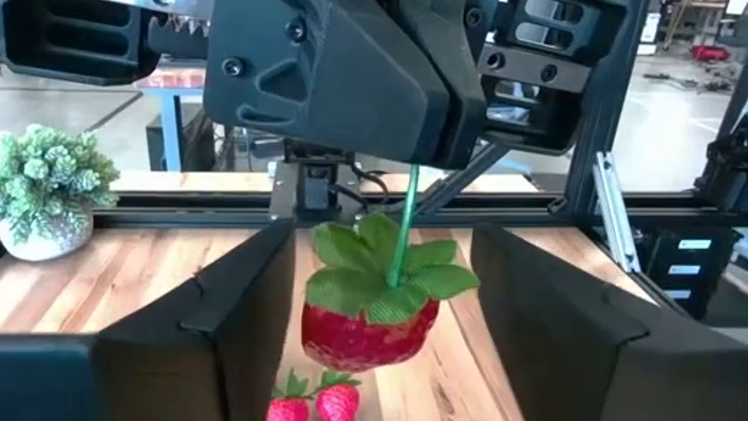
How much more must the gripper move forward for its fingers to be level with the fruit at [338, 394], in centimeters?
17.1

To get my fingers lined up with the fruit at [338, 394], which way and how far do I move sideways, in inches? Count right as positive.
-0.6

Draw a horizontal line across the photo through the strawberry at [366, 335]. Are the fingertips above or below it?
Above.

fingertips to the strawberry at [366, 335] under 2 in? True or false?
True.

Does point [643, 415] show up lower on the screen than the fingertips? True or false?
True.

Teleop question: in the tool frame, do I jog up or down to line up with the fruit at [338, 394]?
down

